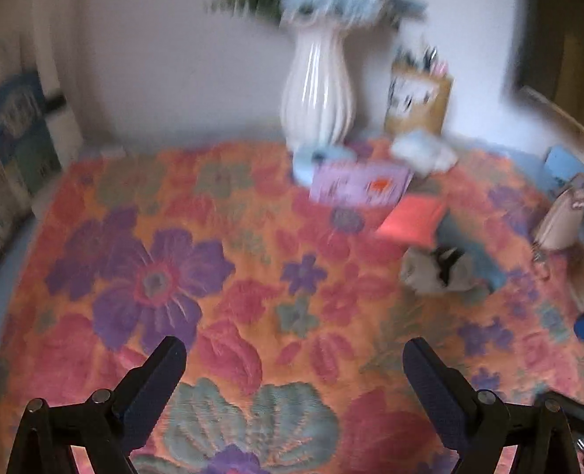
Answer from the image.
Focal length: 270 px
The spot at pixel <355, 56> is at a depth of 13.4 inches.
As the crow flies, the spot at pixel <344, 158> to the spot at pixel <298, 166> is 2.0 inches.
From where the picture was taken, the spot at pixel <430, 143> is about 11.5 inches away.
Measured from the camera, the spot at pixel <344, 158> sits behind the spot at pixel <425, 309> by 4.2 inches.
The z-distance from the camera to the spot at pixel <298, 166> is 10.4 inches.
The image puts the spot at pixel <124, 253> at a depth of 7.9 inches.
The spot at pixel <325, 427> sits 4.6 inches from the camera.
